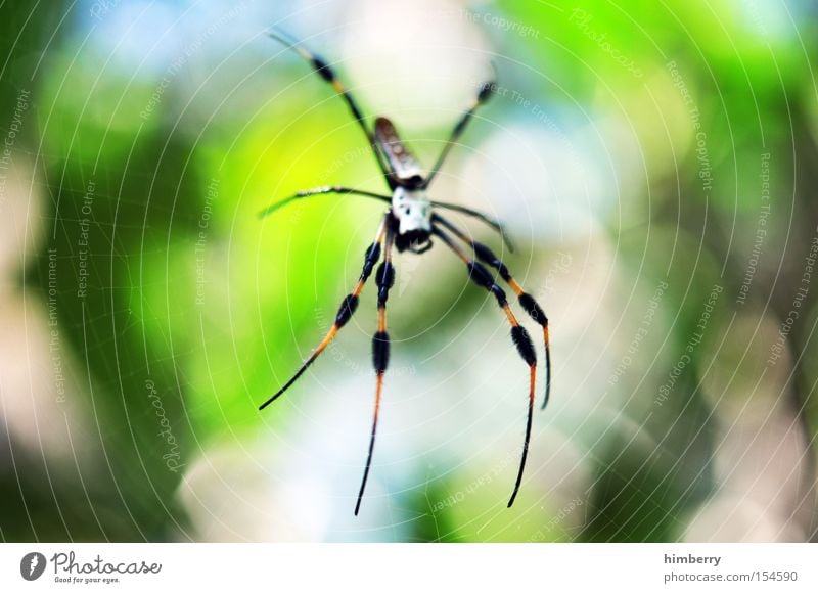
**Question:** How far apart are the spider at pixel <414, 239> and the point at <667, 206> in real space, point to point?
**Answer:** approx. 0.052 m

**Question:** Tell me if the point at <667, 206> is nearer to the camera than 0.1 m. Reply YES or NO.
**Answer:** NO

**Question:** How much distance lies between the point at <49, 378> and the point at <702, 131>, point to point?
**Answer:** approx. 0.135 m

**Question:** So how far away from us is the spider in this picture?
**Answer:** approx. 0.182 m

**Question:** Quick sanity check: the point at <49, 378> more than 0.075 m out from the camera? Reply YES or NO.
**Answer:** YES

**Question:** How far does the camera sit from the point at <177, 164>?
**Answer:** approx. 0.176 m

